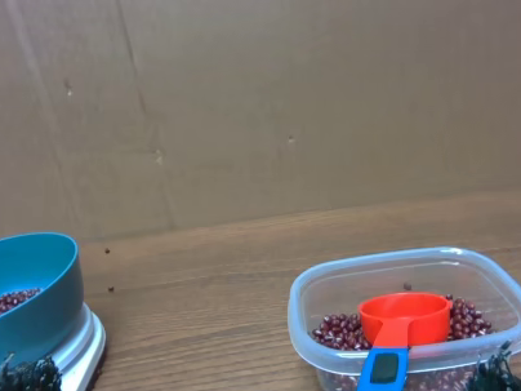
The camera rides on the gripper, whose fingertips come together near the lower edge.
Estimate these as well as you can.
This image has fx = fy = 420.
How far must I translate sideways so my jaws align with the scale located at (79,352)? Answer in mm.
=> About 163 mm left, I think.
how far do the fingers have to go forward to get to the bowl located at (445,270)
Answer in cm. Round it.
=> Something like 22 cm.
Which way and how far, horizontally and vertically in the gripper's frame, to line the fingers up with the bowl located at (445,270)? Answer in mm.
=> Go 143 mm right and 98 mm down.
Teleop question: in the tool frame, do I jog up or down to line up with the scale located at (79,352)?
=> Move down.
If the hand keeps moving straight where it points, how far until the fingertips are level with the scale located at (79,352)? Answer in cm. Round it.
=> Around 21 cm forward.
